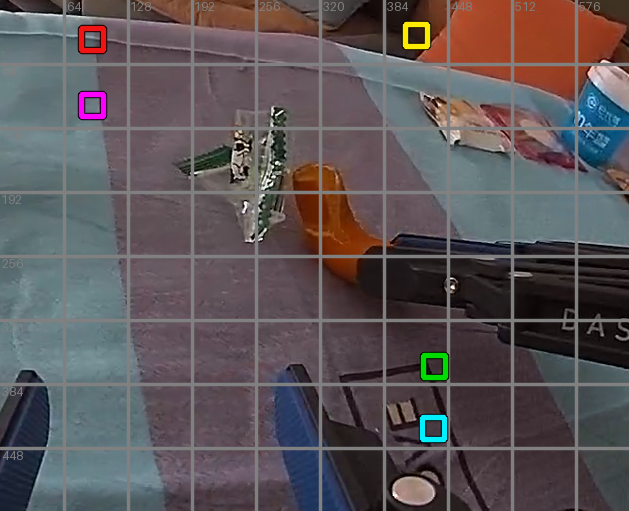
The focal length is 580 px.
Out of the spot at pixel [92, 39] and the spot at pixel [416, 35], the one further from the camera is the spot at pixel [416, 35].
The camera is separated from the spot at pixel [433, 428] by 0.188m.
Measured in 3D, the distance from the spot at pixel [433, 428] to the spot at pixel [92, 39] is 0.244m.
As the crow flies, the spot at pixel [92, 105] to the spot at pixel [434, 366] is 0.178m.
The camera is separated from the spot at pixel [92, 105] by 0.235m.
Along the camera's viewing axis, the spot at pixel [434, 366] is 0.207m out.
